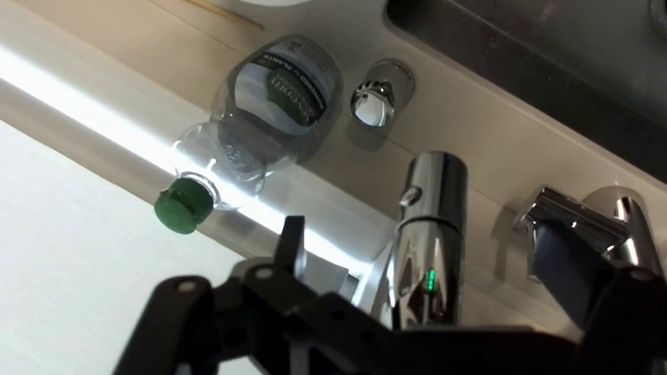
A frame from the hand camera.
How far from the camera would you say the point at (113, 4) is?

Roughly 16.4 inches.

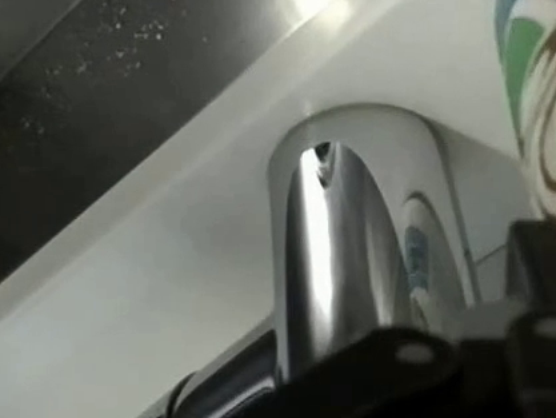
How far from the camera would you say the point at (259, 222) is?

Roughly 12.1 inches.

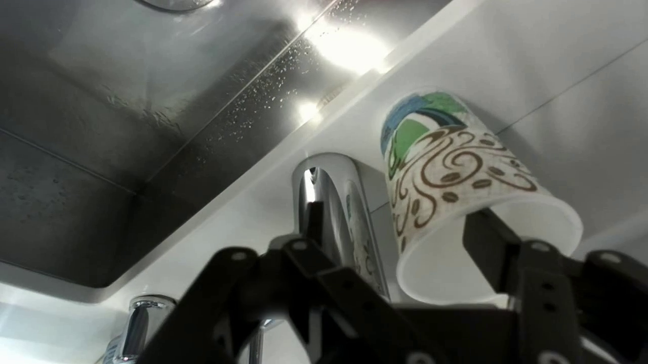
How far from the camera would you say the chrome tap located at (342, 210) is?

Roughly 9.5 inches.

